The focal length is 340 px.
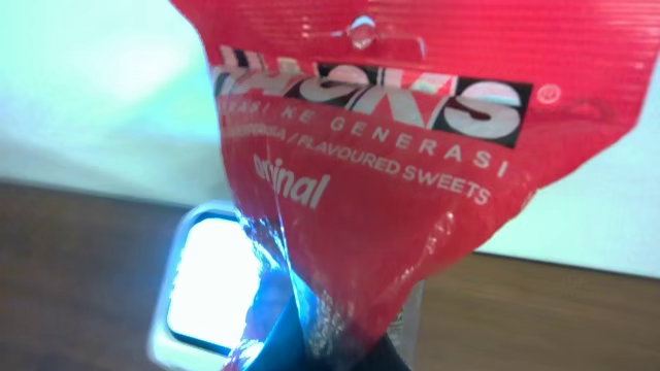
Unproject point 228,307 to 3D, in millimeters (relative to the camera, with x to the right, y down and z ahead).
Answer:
(-61, 77, 207)

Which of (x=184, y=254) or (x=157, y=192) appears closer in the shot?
(x=184, y=254)

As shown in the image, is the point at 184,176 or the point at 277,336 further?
the point at 184,176

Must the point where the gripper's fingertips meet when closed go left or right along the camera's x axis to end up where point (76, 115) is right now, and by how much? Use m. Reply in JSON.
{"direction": "left", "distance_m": 0.205}

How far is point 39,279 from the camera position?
12.64 inches

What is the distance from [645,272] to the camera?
0.247 m

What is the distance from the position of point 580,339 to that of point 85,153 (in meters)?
0.445

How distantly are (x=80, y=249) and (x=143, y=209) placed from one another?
7.0 centimetres

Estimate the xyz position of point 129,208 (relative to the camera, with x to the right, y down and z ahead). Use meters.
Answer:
(-0.210, 0.026, 0.353)

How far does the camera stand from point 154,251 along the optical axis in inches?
12.59

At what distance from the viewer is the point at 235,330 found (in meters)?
0.202

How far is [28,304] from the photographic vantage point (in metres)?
0.308

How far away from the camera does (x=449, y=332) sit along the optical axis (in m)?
0.246

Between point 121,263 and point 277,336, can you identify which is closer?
point 277,336

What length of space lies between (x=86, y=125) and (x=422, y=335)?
1.054 feet

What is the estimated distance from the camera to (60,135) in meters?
0.307

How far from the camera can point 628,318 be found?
9.22 inches

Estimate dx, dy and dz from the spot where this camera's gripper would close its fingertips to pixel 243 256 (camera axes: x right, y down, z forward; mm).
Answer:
(-53, 11, 120)

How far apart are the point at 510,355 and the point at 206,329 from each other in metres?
0.207

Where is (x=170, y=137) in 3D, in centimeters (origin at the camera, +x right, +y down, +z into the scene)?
(-12.4, -3.7, 26.4)

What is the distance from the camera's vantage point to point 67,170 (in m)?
0.372

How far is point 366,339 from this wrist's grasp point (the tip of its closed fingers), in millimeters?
32

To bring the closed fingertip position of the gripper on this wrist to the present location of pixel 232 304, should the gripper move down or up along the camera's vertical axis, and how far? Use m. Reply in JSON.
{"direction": "down", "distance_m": 0.040}

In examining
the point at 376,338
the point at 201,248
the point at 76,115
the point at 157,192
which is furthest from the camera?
the point at 157,192

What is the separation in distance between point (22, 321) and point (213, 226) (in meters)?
0.234

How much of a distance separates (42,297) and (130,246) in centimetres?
8.7

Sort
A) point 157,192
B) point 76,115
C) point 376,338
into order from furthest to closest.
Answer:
point 157,192 > point 76,115 > point 376,338
